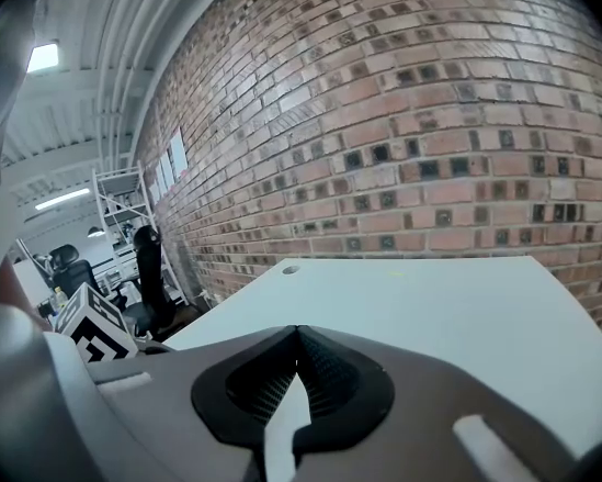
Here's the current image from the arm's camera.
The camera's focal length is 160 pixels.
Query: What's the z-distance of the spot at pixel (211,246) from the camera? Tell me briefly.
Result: Approximately 98.8 cm.
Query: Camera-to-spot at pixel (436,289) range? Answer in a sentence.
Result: It's roughly 26.7 cm from the lens.
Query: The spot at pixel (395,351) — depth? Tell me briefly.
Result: 6.7 cm.
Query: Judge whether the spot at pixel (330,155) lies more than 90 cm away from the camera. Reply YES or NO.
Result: NO
